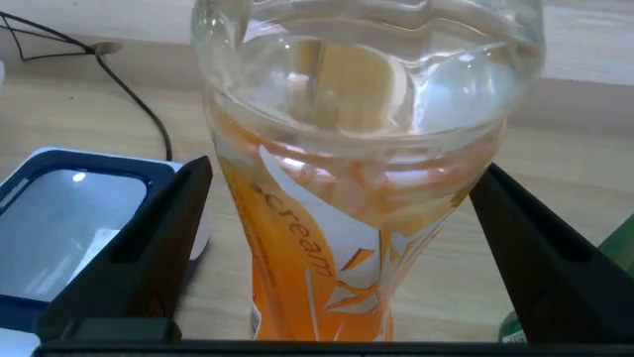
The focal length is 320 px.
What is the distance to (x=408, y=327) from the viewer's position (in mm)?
187

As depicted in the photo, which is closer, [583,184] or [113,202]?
[113,202]

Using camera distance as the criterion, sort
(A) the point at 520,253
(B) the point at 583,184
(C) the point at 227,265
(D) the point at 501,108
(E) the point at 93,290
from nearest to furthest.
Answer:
(E) the point at 93,290 < (A) the point at 520,253 < (C) the point at 227,265 < (B) the point at 583,184 < (D) the point at 501,108

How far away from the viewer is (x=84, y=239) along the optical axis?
0.506 ft

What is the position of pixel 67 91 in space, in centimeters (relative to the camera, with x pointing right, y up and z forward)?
(-29.5, 10.3, 37.9)

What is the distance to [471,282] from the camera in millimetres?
212

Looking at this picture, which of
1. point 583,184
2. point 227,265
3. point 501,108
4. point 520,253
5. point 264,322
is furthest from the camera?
point 501,108

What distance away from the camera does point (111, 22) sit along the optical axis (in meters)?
0.49

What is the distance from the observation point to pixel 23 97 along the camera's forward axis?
365mm

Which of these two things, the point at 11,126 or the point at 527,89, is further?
the point at 527,89

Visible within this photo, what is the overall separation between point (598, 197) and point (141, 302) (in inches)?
14.09

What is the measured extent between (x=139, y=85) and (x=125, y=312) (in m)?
0.40

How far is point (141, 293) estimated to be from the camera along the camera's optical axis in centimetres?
7.0

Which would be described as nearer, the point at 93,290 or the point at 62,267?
the point at 93,290

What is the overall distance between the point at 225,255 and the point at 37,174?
4.51 inches

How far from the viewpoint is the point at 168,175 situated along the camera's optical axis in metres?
0.18

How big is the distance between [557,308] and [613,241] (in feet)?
0.23

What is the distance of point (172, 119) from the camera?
34.4 centimetres

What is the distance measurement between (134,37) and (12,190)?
0.42 metres

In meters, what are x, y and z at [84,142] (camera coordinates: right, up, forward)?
(-0.223, 0.035, 0.307)

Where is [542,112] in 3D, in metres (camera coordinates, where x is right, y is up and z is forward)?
(0.264, 0.078, 0.380)

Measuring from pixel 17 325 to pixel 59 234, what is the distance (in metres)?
0.04

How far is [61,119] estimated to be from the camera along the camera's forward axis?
336 millimetres
